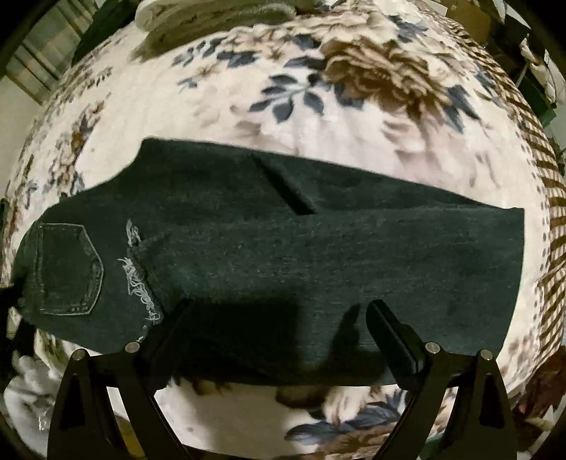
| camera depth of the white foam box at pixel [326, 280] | not in view |
| estimated depth of the floral blanket at pixel [318, 105] | 16 centimeters |
